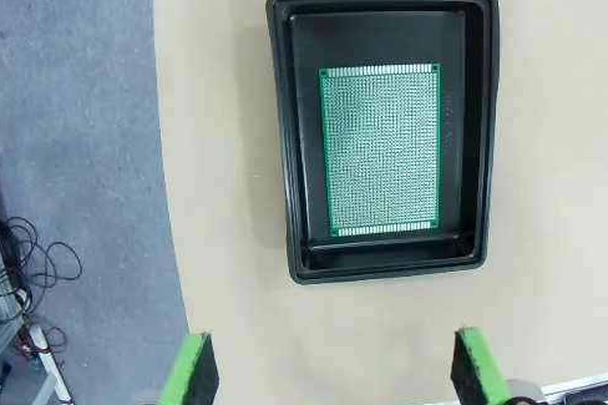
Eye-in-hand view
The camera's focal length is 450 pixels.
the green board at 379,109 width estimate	0.078 m
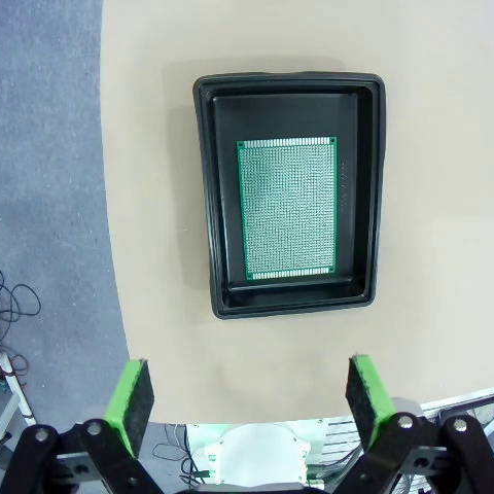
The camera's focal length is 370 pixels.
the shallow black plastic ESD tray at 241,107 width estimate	0.133 m
